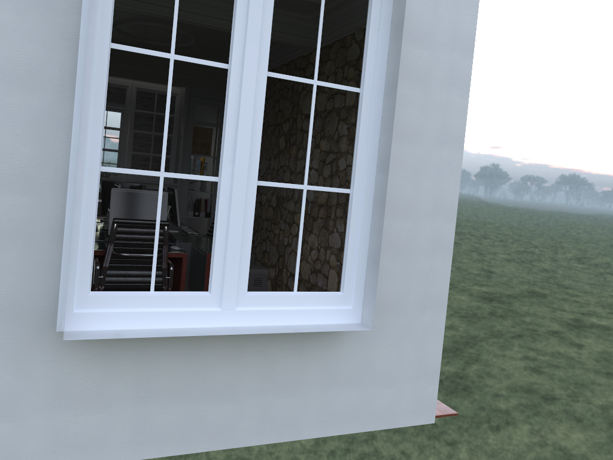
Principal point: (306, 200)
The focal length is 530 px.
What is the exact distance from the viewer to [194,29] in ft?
19.5

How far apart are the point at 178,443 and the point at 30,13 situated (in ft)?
7.07

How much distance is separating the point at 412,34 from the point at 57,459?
288cm

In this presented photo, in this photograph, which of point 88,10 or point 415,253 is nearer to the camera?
point 88,10

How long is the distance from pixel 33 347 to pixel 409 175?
215cm

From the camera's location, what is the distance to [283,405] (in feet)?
9.60

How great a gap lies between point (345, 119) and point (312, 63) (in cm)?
107

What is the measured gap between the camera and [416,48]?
122 inches

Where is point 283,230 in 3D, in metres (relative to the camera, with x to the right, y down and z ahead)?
(-0.26, 0.33, 5.88)

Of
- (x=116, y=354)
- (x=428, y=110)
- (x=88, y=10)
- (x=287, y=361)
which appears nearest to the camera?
(x=88, y=10)

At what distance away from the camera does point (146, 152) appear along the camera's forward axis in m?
8.16

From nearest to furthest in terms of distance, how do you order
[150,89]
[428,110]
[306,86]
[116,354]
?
1. [116,354]
2. [428,110]
3. [306,86]
4. [150,89]

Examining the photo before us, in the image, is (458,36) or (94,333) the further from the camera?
(458,36)

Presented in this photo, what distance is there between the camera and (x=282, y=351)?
2.90 m

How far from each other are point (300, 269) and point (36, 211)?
3287 mm

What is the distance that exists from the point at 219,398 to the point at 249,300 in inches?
22.3

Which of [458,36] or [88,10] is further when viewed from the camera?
[458,36]

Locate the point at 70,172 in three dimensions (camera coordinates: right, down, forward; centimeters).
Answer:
(-101, -12, 228)

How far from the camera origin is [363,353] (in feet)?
10.2

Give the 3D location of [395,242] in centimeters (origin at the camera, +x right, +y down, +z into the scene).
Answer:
(53, 25, 315)

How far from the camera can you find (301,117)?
222 inches

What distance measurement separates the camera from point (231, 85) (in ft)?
8.38

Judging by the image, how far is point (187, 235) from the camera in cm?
571
